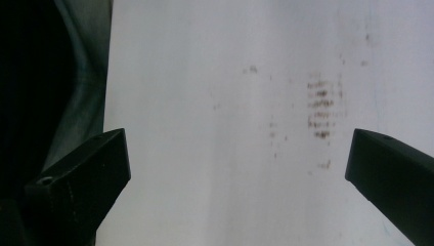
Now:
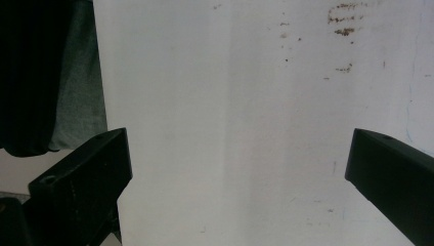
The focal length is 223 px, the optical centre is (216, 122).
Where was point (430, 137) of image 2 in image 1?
hidden
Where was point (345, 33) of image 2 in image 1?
[322, 135]
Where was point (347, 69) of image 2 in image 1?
[327, 165]
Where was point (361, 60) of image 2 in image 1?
[338, 159]
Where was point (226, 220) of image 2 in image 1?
out of view
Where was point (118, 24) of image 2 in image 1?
[125, 114]
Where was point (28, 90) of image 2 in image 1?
[11, 165]
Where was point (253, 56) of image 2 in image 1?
[246, 151]
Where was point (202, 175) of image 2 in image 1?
out of view
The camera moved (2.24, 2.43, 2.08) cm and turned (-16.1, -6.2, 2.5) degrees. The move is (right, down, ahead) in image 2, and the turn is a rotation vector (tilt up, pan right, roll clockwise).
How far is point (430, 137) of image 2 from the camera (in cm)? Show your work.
In image 1: hidden, so can't triangulate
Estimated depth ≈ 20.8 cm
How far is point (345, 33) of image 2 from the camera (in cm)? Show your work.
In image 1: (322, 135)
Lens distortion: small
Without the rotation = (322, 135) rotated by (16.1, 6.2, -2.5) degrees = (356, 65)
Shift in y = 65 − 33 = 32 px
Pixels from centre = 65 − 122 = -57 px
Depth = (focal length × move down − pixels from centre × move ahead) / shift = (223 × 2.43 − (-57) × 2.08) / 32 = (541.89 − (-118.56)) / 32 = 660.45 / 32 = 20.6 cm
